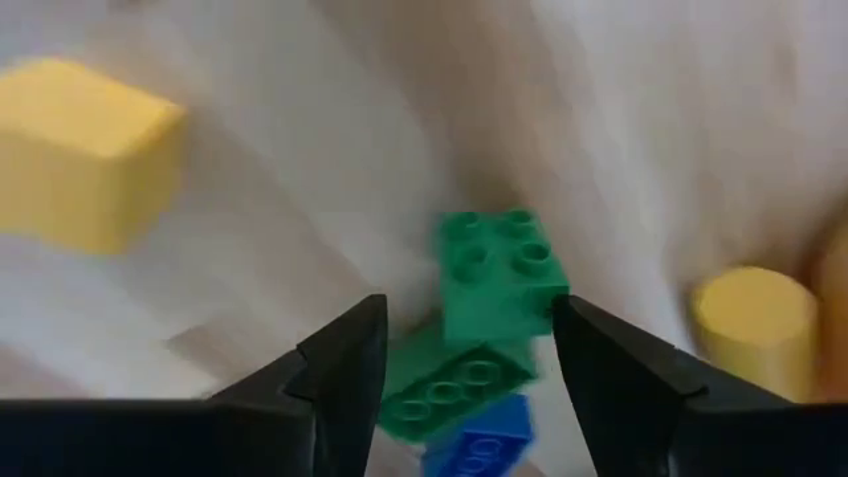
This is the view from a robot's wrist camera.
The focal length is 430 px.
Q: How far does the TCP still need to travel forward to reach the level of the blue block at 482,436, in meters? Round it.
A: Approximately 0.03 meters
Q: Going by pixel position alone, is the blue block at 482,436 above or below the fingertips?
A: Below
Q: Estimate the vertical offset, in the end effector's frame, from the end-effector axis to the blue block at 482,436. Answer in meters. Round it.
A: 0.07 meters down
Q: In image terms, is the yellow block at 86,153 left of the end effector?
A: Yes
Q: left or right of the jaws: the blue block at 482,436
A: Right
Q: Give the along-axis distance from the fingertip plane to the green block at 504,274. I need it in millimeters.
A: Approximately 6 millimeters
